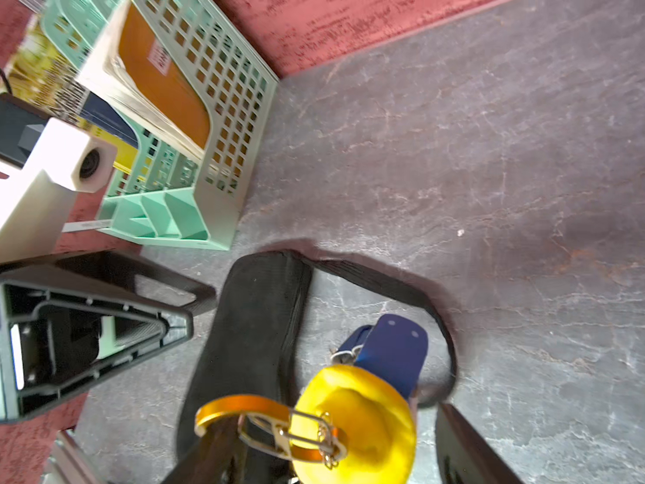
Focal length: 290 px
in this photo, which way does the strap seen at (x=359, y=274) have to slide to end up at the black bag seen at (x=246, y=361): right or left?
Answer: Left.
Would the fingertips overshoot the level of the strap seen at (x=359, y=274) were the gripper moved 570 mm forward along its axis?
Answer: Yes.
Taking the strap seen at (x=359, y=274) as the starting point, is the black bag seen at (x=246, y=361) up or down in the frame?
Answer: Down.
